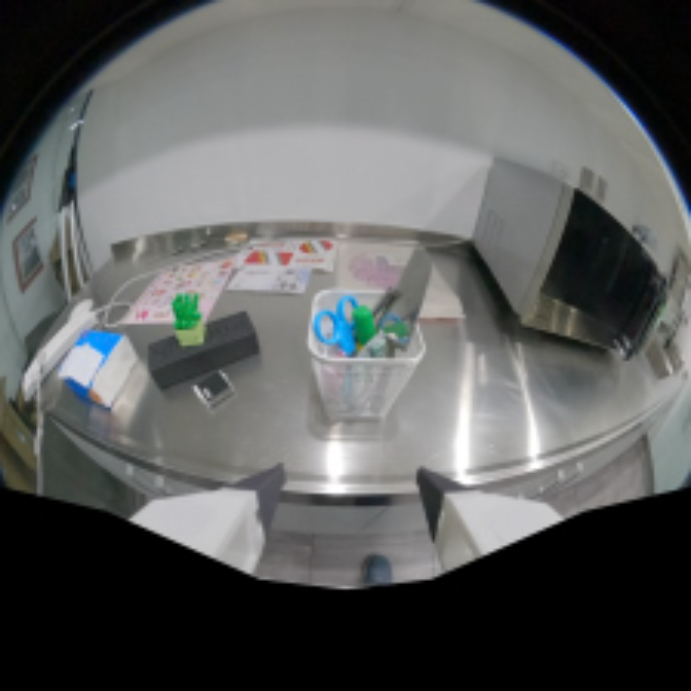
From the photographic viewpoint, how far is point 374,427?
29.0 cm

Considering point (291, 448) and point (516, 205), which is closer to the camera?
point (291, 448)

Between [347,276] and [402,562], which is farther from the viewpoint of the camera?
[402,562]

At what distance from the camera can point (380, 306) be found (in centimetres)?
27.6

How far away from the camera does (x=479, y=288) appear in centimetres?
53.0

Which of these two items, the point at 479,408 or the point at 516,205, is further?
the point at 516,205

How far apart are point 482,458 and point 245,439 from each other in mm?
267

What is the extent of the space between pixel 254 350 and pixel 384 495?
24.4 cm

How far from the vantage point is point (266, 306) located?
43.3 centimetres

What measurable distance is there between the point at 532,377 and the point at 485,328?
0.124 m

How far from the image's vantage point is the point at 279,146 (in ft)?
1.610

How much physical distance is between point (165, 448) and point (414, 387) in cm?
31.7

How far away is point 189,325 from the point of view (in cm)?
28.7

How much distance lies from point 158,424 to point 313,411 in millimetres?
197

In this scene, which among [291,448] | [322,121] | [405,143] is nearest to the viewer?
[291,448]

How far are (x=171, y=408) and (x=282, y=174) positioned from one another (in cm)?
56.8

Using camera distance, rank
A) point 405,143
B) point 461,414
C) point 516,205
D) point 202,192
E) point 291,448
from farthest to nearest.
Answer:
point 202,192 > point 405,143 > point 516,205 > point 461,414 > point 291,448

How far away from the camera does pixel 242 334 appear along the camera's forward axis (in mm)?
331

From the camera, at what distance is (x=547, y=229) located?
30.1cm

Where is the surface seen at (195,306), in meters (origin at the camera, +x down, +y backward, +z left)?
(-0.050, -0.297, 0.187)

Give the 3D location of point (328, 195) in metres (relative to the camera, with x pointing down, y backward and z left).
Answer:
(-0.375, -0.592, 0.042)

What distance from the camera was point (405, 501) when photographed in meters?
0.246

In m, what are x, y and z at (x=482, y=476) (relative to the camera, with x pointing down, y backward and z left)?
(0.142, -0.243, -0.150)
